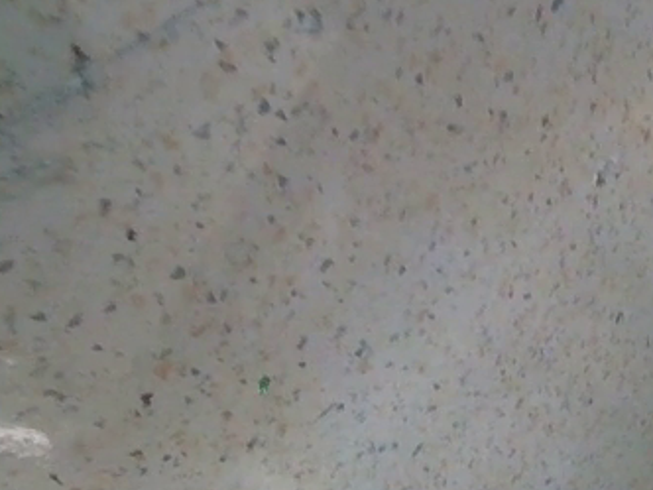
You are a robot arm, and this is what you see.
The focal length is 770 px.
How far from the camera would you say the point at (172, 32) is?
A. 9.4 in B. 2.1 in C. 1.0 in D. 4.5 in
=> D
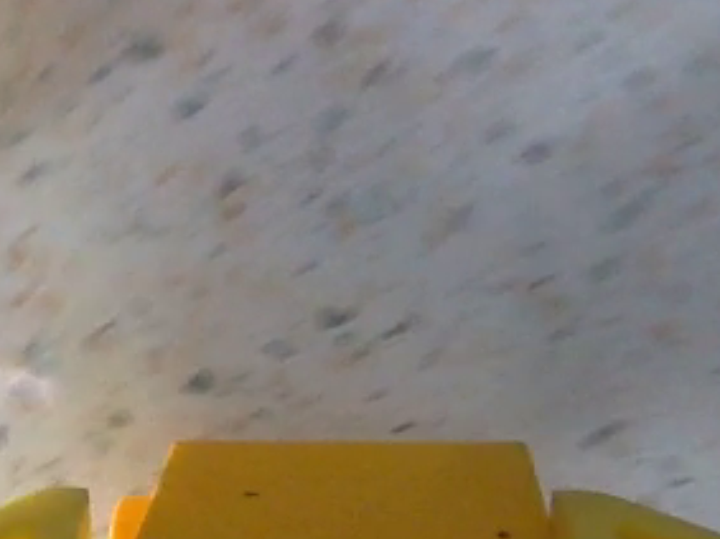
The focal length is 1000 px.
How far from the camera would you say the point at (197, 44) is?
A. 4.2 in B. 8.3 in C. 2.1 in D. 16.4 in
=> A
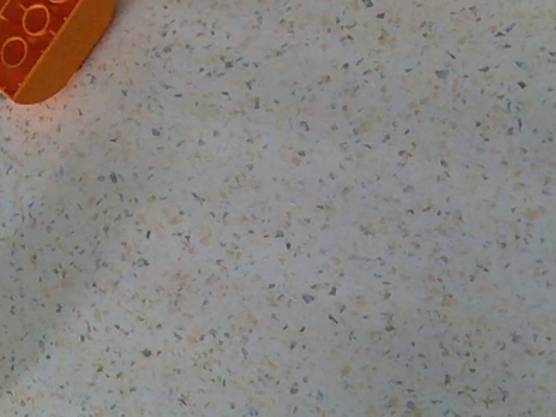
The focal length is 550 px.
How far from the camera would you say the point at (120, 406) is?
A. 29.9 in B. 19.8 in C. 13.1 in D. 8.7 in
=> D
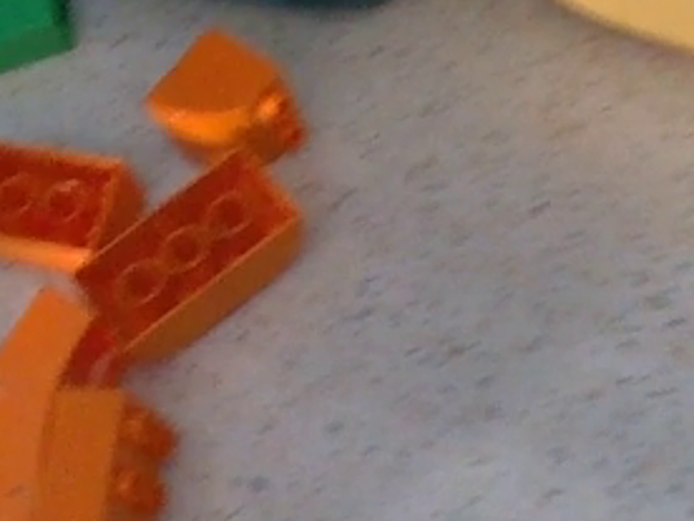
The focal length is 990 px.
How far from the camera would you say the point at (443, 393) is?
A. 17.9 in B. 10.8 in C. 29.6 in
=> B
